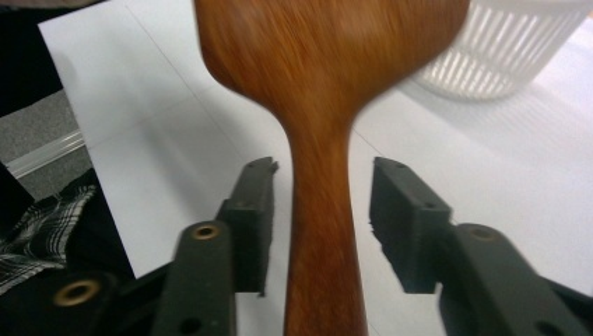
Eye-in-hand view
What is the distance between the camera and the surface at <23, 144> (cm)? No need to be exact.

About 117 cm.

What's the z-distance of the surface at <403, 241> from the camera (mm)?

About 78 mm.

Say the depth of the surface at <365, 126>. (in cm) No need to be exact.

Roughly 27 cm from the viewpoint.

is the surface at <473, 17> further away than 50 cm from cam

no

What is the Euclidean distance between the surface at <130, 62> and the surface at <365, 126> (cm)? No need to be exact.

They're about 27 cm apart.

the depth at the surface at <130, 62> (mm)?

Close to 337 mm.

